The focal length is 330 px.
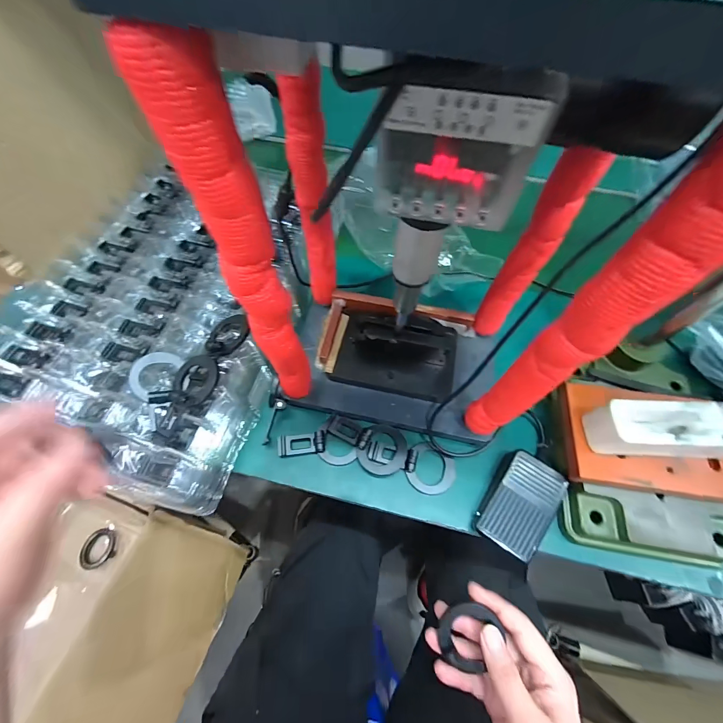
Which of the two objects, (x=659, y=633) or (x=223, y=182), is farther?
(x=659, y=633)

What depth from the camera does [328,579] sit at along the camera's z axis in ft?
1.484

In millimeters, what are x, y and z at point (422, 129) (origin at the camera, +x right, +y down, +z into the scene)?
(25, -96, 138)

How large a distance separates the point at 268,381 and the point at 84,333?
233 mm

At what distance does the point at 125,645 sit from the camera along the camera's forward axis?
0.445 metres

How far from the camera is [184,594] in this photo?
0.509m

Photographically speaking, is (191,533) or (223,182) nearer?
(223,182)

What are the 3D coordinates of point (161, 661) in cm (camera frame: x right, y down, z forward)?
(-28.1, 42.2, 47.0)

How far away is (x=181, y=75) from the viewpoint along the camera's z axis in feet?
0.377

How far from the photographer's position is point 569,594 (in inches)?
38.69

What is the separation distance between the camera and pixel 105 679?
1.381ft

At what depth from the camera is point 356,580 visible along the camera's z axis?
1.552 ft

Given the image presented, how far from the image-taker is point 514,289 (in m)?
0.353

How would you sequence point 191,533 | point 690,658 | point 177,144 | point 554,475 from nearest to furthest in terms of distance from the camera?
1. point 177,144
2. point 554,475
3. point 191,533
4. point 690,658

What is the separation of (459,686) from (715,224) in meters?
0.375

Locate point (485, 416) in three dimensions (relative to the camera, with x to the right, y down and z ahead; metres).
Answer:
(0.124, 0.055, 0.334)

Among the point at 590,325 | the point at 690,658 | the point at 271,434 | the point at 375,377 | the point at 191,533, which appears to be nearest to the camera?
the point at 590,325

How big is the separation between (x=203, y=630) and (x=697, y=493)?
688mm

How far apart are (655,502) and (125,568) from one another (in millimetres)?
657

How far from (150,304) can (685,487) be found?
2.212 ft

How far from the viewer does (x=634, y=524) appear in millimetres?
325

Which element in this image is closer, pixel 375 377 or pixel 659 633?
pixel 375 377

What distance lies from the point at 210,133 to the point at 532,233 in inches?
10.52
